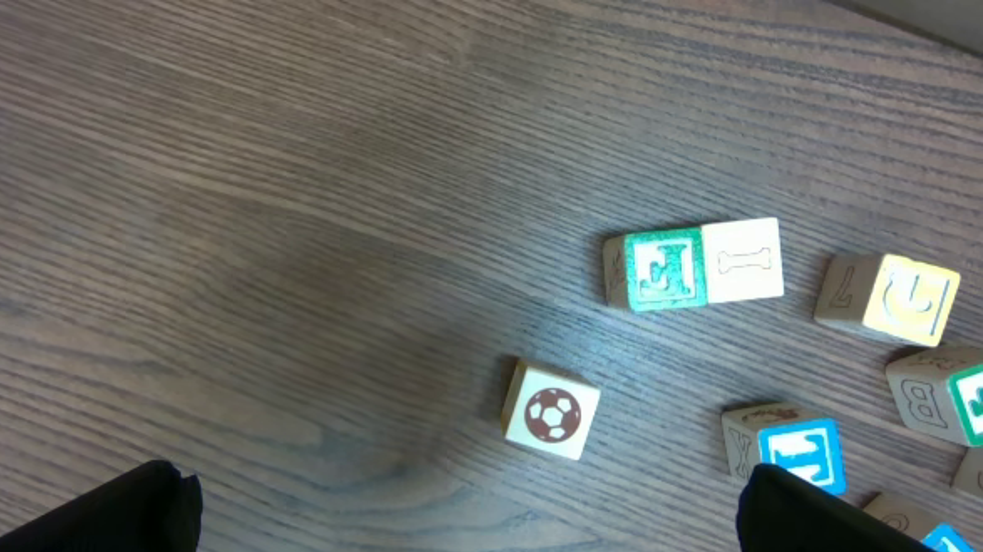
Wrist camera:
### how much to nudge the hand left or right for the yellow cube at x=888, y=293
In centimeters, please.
17.1 centimeters to the right, more or less.

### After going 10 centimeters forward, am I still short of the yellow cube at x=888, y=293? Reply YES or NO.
YES

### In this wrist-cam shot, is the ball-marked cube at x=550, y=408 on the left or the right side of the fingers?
Looks like right.

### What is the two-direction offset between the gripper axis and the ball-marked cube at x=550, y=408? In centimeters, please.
You'd move 4.0 centimeters to the right and 5.7 centimeters down.

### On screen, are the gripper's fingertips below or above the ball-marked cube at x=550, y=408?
In the image, the gripper's fingertips are below the ball-marked cube at x=550, y=408.

